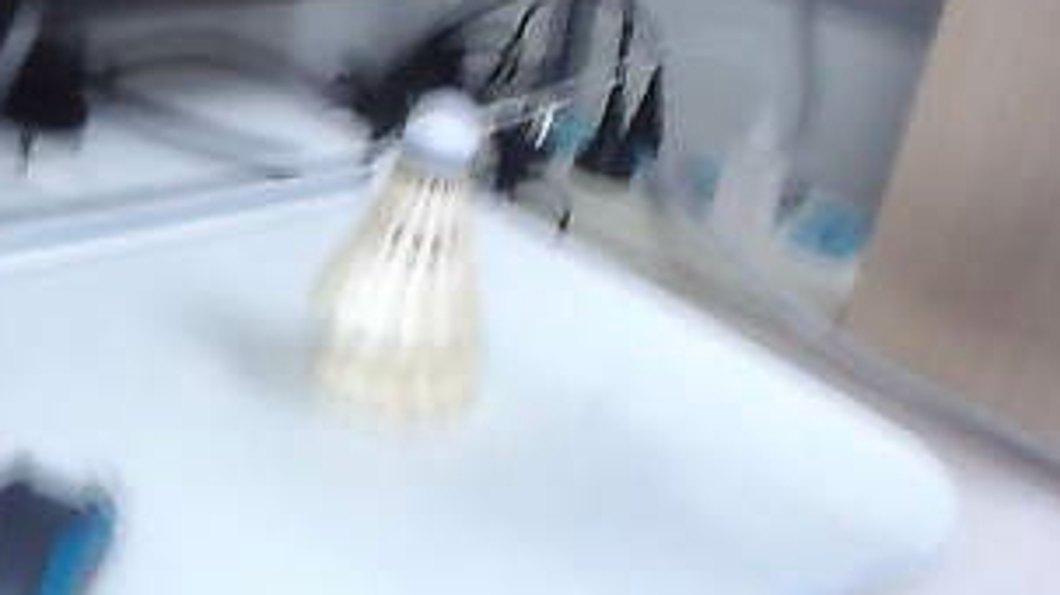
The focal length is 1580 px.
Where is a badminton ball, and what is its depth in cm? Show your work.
Position in the image: (397, 299)
Endpoints: (395, 418), (399, 148)
Size in pixels = √((399 - 395)² + (418 - 148)²) = 270 px
Real size ≈ 9.5 cm
Distance = focal length · real size / size in pixels = 1580 · 9.5 / 270 = 55.6 cm
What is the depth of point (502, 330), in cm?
64.3
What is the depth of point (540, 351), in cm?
63.4
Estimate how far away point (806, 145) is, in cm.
88.5
